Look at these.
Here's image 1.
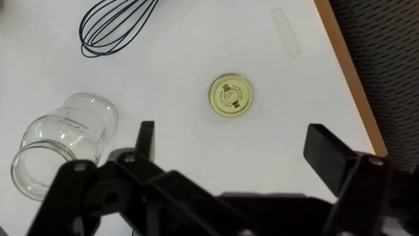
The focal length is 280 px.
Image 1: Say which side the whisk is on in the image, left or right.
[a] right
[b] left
b

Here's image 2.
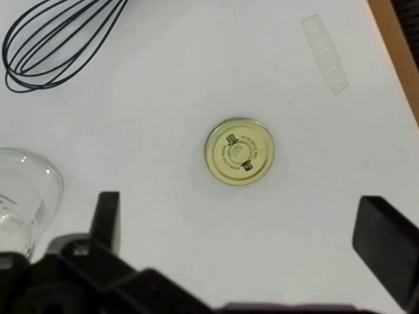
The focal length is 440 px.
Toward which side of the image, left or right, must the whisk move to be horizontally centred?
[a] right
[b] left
a

